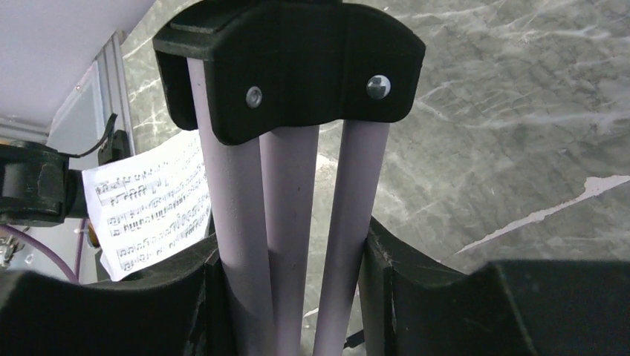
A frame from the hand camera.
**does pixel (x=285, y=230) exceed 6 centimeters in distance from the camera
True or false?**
true

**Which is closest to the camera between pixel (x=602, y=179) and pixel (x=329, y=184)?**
Checking pixel (x=602, y=179) against pixel (x=329, y=184), the one with less depth is pixel (x=602, y=179).

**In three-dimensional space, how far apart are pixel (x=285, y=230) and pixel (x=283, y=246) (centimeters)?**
The real-world distance between pixel (x=285, y=230) and pixel (x=283, y=246) is approximately 0.6 centimeters.

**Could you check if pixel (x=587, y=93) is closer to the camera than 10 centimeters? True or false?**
false

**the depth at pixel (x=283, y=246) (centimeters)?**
The camera is separated from pixel (x=283, y=246) by 9.5 centimeters.

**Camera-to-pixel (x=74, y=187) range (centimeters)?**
Pixel (x=74, y=187) has a depth from the camera of 38.8 centimeters.

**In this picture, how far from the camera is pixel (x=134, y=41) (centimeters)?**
From where the picture was taken, pixel (x=134, y=41) is about 51.7 centimeters away.

